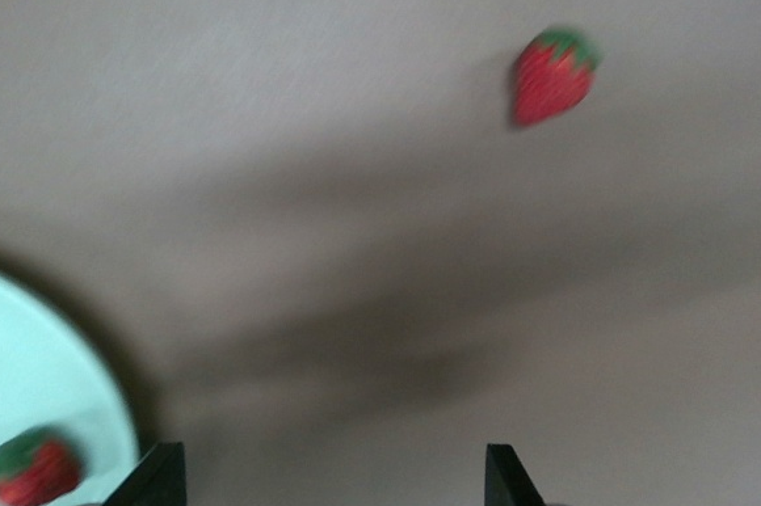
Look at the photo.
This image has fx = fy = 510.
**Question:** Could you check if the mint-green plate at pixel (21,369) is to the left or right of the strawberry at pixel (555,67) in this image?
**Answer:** left

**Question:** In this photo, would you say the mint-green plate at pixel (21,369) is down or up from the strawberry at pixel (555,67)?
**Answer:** down

